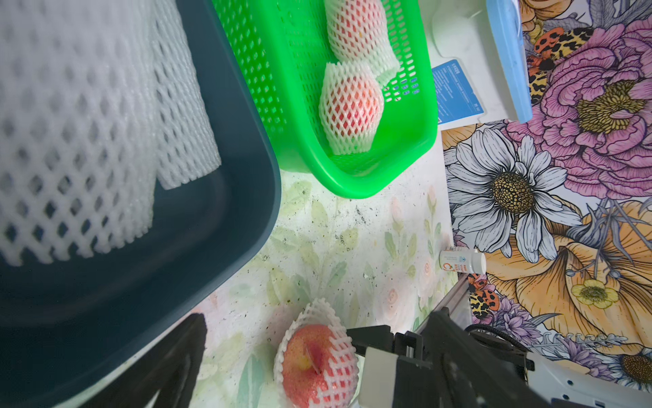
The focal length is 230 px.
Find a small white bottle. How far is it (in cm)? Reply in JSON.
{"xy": [460, 259], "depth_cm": 49.8}
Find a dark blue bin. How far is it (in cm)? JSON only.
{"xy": [82, 310], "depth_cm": 13.0}
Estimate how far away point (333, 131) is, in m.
0.26
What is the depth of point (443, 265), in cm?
52.2
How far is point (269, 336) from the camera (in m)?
0.21
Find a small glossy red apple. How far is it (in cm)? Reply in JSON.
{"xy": [309, 353], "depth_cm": 18.2}
